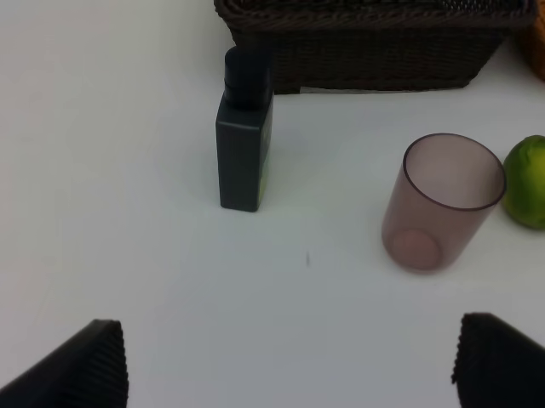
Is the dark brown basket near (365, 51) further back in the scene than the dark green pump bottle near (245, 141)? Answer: yes
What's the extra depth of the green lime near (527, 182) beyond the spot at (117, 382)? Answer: 12.5 inches
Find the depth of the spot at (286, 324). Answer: 15.1 inches
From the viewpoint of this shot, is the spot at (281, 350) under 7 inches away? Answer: no
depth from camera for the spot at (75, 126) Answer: 20.1 inches
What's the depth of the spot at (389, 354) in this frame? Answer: 14.6 inches
